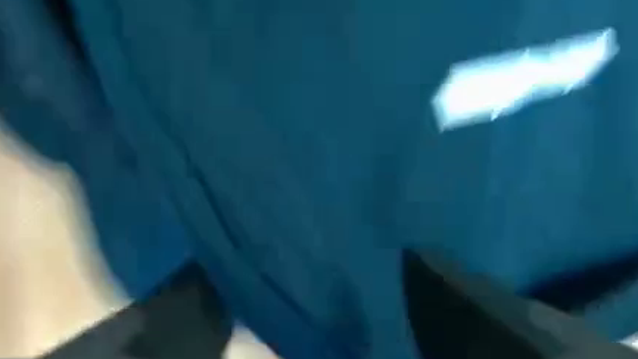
(1) Of the two, the surface at column 469, row 137 and the surface at column 15, row 208, which is closest to the camera?
Solution: The surface at column 15, row 208
(2) I want to know how far the surface at column 621, row 128 is from the camera. Answer in centimeters.
Solution: 25.1 cm
(3) Give me the depth of the surface at column 355, row 12. Answer in centimeters.
Solution: 21.6 cm
(4) How far from the camera would you say the surface at column 537, row 33 is in centimeters?
Solution: 24.5 cm
(5) From the camera, how far is the surface at column 464, row 12 in centimeters?
Solution: 23.3 cm
(6) How distant is the surface at column 482, row 78 from the surface at column 537, row 33 in centimeters?
Solution: 3.8 cm
(7) How far is the surface at column 482, row 78 from me, looking through this camera in centimeters?
Solution: 23.7 cm
